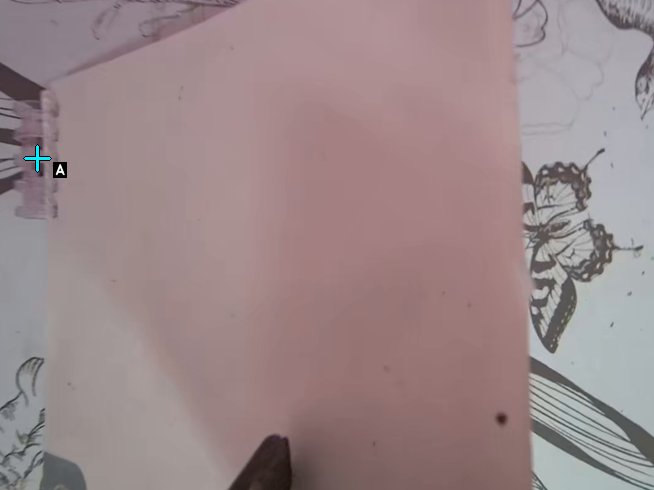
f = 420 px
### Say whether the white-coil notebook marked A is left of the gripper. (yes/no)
yes

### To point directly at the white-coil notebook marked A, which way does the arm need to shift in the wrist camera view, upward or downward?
up

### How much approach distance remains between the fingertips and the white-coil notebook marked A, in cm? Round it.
10 centimetres

